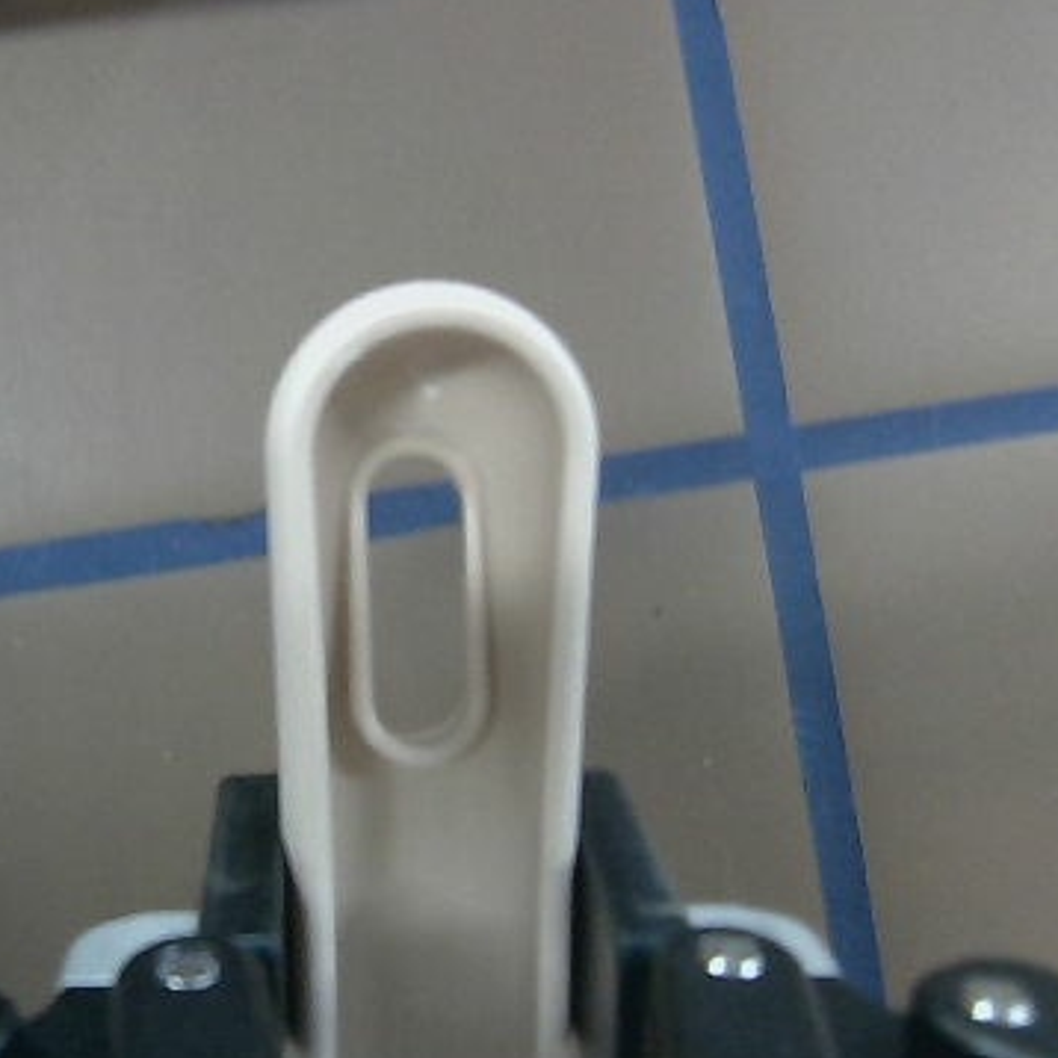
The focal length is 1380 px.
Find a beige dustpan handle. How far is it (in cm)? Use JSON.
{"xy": [429, 840], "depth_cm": 15.5}
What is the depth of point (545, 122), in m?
0.278
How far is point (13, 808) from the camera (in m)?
0.270
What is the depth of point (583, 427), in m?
0.130
